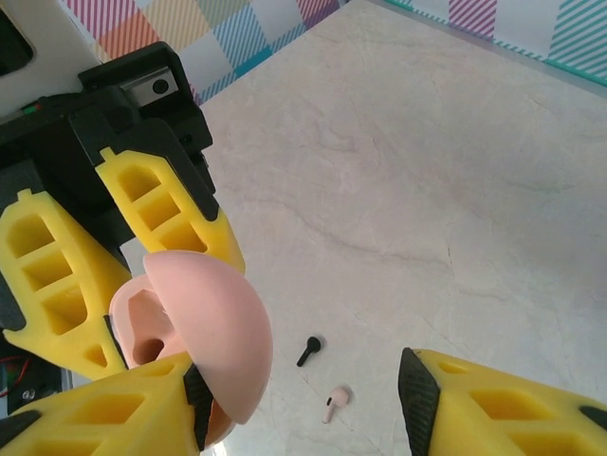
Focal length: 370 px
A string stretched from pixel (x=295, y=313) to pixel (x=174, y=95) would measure 30cm.
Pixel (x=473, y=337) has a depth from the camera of 33cm.
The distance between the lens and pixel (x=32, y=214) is 10cm.
